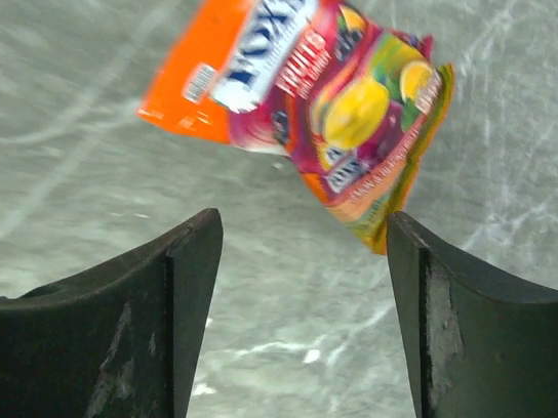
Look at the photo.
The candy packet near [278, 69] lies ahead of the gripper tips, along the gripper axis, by 105 mm.
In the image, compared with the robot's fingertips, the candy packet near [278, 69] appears higher.
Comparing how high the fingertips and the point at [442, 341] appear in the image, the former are higher.
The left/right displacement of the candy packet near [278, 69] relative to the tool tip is 20 mm to the left.
